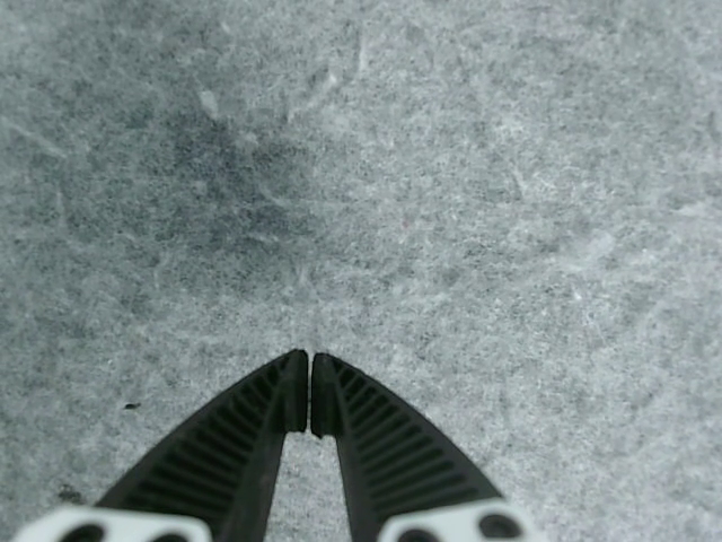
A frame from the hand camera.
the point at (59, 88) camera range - 15.7 cm
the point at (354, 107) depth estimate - 15.6 cm
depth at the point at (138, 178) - 15.8 cm
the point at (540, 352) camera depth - 16.0 cm
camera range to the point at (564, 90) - 15.5 cm
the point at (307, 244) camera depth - 15.8 cm
